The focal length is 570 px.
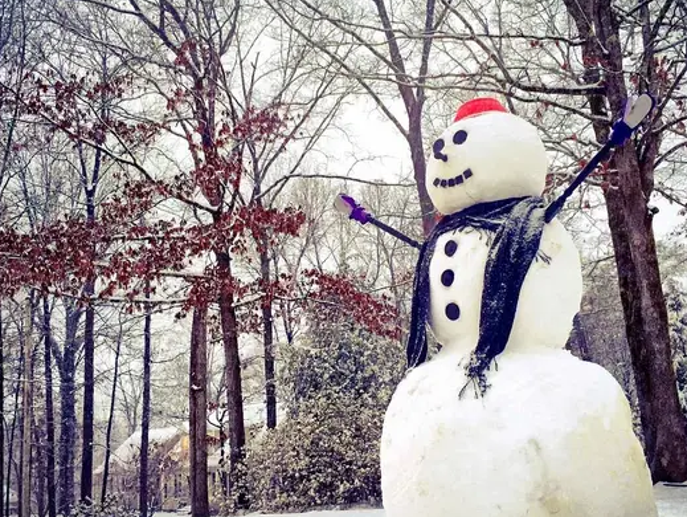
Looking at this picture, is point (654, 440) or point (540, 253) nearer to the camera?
point (540, 253)

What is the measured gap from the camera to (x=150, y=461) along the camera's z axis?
2555 cm

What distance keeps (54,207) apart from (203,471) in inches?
289

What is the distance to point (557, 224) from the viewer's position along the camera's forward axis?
305 centimetres

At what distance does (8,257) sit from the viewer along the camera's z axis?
703 cm

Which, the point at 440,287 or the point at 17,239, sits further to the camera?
the point at 17,239

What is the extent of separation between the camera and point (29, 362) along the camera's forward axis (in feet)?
40.9

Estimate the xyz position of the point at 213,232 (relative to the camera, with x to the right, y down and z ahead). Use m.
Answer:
(-1.72, -0.34, 7.56)

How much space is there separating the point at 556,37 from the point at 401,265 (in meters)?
12.5

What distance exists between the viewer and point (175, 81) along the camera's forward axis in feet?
30.6

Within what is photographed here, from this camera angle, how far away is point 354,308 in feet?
28.5

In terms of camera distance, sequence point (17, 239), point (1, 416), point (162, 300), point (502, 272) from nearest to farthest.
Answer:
point (502, 272)
point (17, 239)
point (162, 300)
point (1, 416)

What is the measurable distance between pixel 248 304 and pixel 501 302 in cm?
698

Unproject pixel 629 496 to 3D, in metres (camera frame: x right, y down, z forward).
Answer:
(1.26, 1.05, 2.43)

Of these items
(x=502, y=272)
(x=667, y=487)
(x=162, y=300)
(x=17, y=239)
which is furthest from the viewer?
(x=162, y=300)

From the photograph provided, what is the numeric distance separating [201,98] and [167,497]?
21115 mm

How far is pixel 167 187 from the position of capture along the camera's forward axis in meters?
7.85

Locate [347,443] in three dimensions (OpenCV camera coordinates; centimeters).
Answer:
(7, 296, 895)

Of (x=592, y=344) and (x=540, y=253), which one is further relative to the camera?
(x=592, y=344)

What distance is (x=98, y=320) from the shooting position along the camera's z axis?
15.5 m

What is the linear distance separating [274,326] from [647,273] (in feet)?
37.4

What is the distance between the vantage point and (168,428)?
91.9 feet

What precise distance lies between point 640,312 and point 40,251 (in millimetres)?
7325
